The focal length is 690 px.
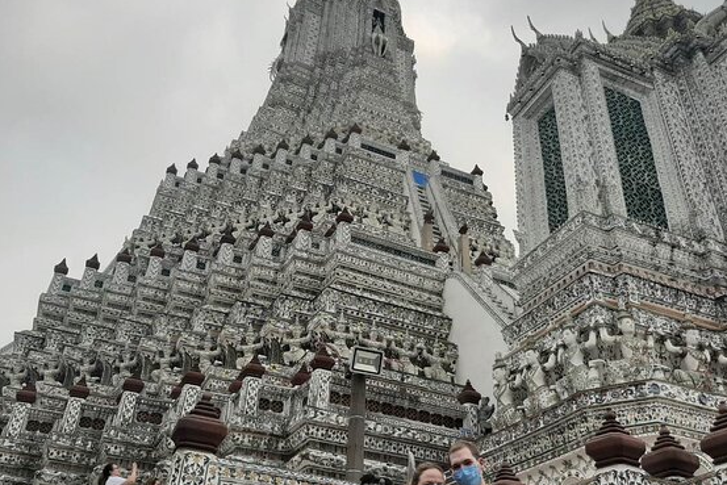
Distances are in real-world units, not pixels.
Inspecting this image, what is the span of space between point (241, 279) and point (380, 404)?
27.7 feet

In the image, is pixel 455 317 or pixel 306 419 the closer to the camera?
pixel 306 419

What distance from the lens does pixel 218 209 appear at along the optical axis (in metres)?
27.4

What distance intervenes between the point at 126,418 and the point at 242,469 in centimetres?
835

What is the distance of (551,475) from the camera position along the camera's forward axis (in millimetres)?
8944

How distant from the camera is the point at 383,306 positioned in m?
16.4

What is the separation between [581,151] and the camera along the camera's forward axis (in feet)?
41.6

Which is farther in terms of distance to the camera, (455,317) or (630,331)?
(455,317)

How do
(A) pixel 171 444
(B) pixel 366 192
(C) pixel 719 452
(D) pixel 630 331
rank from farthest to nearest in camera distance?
(B) pixel 366 192, (A) pixel 171 444, (D) pixel 630 331, (C) pixel 719 452

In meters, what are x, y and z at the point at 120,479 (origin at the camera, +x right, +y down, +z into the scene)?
(-2.17, 2.11, 6.19)

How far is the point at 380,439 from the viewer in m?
11.2

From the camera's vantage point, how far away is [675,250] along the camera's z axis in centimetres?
1162

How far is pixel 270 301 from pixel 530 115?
7981mm

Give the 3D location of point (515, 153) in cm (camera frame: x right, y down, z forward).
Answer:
(330, -194, 1495)

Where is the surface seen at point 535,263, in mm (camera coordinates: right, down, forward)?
(3089, 375, 12447)

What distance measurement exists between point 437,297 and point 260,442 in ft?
25.3

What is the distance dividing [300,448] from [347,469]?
17.2ft

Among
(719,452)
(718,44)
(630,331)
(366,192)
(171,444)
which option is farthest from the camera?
(366,192)

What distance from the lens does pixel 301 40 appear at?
147ft

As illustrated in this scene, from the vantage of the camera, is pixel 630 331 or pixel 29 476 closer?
pixel 630 331

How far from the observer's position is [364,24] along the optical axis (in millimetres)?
42428

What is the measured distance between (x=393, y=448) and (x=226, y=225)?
15292 millimetres

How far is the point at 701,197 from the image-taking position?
12.8 m
